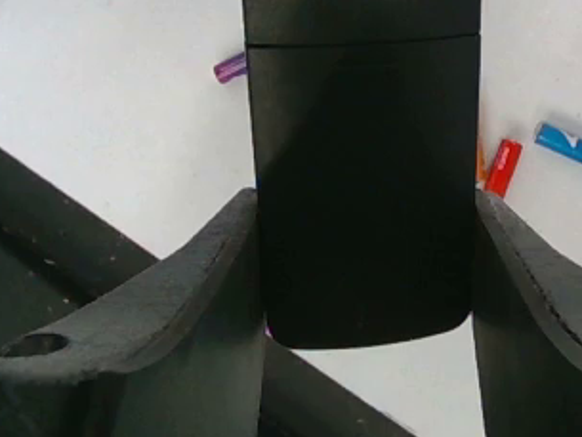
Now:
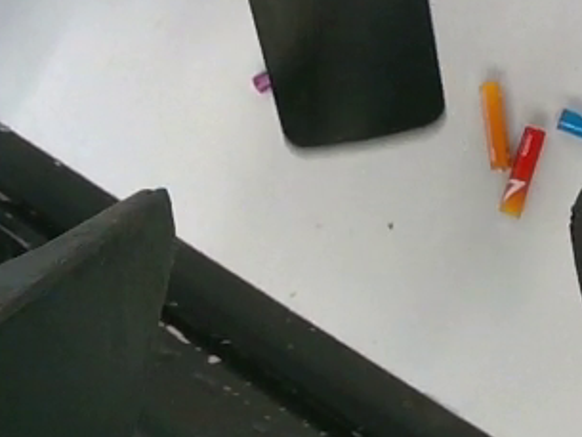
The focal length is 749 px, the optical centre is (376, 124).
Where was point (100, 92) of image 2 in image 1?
[41, 69]
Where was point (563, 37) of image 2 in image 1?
[546, 46]
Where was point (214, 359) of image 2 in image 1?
hidden
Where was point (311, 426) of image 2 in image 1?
out of view
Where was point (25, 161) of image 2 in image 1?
out of view
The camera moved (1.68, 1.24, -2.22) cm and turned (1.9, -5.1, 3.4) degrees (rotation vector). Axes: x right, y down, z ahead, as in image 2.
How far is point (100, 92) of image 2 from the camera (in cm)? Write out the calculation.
In image 1: (41, 69)
Lens distortion: small
Corrected for the turn = (41, 69) rotated by (-1.9, 5.1, -3.4) degrees = (117, 113)
Shift in y = 113 - 92 = 21 px
Pixels from centre = 113 - 124 = -11 px
Depth = (focal length * move down - pixels from centre * move ahead) / shift = (749 * 1.24 - (-11) * (-2.22)) / 21 = (928.76 - 24.42) / 21 = 904.34 / 21 = 43.1 cm
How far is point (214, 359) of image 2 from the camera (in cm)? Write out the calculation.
In image 1: hidden, so can't triangulate
Depth by eye ~ 38.4 cm
